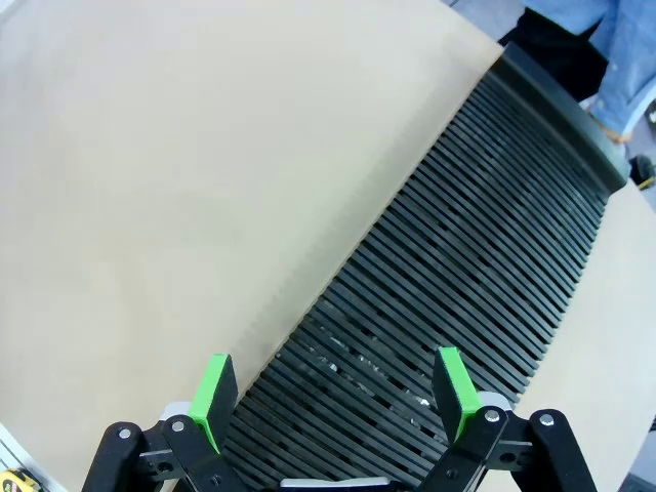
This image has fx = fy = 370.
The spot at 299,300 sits 10.1 inches from the camera.
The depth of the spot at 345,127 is 11.1 inches.
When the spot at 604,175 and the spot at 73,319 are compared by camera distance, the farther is the spot at 604,175.
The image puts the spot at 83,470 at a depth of 8.2 inches.
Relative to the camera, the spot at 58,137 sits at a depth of 9.6 inches.
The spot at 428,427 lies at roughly 9.2 inches from the camera.
